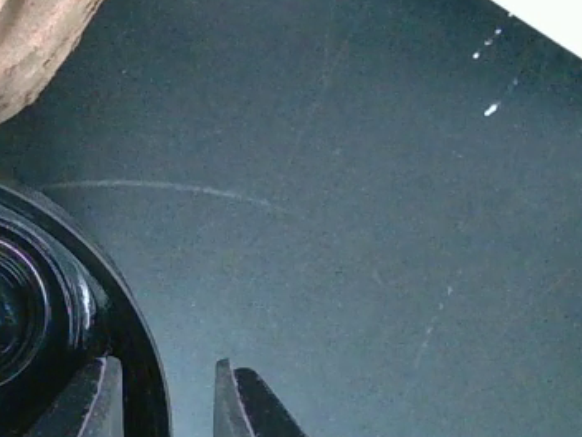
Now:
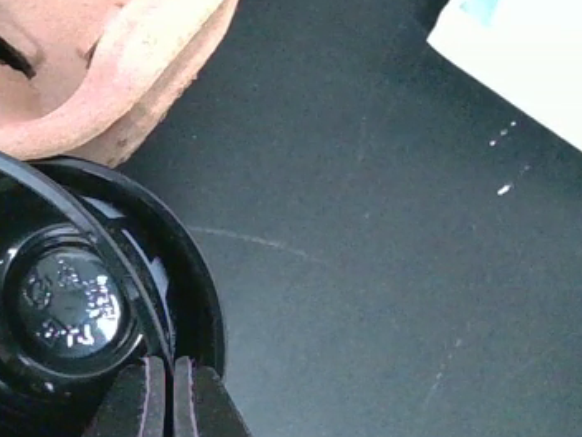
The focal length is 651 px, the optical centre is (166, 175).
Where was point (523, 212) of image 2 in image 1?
[514, 134]
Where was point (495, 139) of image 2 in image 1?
[478, 51]
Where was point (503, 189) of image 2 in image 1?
[490, 109]
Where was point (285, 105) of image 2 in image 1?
[231, 25]
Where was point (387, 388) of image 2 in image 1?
[372, 350]
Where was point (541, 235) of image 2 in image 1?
[535, 160]
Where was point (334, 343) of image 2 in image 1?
[309, 304]
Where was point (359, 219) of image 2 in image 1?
[328, 156]
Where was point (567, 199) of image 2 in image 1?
[562, 115]
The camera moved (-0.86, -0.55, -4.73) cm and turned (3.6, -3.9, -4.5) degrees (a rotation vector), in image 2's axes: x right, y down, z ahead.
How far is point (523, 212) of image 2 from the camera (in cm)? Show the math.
Same point in image 1: (514, 134)
Lens distortion: small
Corrected for the turn = (514, 134) rotated by (-3.6, 3.9, 4.5) degrees = (574, 204)
Disparity in x = 574 - 523 = 51 px
Pixels from centre = 574 - 166 = 408 px
Depth = (focal length * move right - pixels from centre * move ahead) / disparity = (651 * (-0.86) - 408 * (-4.73)) / 51 = (-559.86 - (-1929.84)) / 51 = 1369.98 / 51 = 26.9 cm
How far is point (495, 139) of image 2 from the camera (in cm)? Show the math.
Same point in image 1: (478, 51)
Lens distortion: small
Corrected for the turn = (478, 51) rotated by (-3.6, 3.9, 4.5) degrees = (539, 116)
Disparity in x = 539 - 495 = 44 px
Pixels from centre = 539 - 166 = 373 px
Depth = (focal length * move right - pixels from centre * move ahead) / disparity = (651 * (-0.86) - 373 * (-4.73)) / 44 = (-559.86 - (-1764.29)) / 44 = 1204.43 / 44 = 27.4 cm
